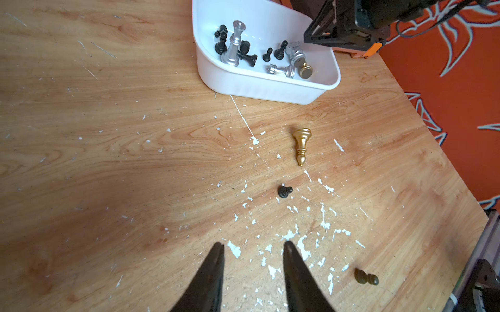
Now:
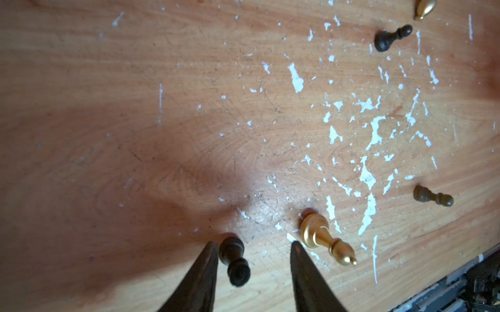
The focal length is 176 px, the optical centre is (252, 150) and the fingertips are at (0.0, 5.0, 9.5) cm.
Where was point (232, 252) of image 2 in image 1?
out of view
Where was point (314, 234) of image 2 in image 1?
out of view
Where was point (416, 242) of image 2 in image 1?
out of view
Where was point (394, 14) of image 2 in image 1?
[285, 171]
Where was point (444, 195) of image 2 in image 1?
[371, 276]
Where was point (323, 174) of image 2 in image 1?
[275, 306]
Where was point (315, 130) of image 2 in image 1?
[258, 275]
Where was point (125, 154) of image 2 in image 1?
out of view
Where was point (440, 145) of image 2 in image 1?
[358, 228]
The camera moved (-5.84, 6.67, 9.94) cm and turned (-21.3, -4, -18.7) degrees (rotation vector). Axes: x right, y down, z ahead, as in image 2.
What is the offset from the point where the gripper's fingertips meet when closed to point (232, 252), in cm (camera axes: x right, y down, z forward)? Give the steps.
Match in image 1: out of view, so can't triangulate
Depth ≈ 11.0 cm
Right of the camera ≈ -1.3 cm
Down from the camera ≈ 6.0 cm
Offset = (right, down, depth) - fingertips = (-1.3, 6.0, 11.0) - (0.0, 5.0, 9.5) = (-1.3, 1.0, 1.5) cm
Between the fingers? maybe
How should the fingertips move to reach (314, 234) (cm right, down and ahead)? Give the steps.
Match in image 1: out of view, so can't triangulate
Depth ≈ 13.0 cm
Right of the camera ≈ 4.6 cm
Down from the camera ≈ 5.8 cm
Offset = (right, down, depth) - fingertips = (4.6, 5.8, 13.0) - (0.0, 5.0, 9.5) = (4.6, 0.8, 3.5) cm
Between the fingers? no
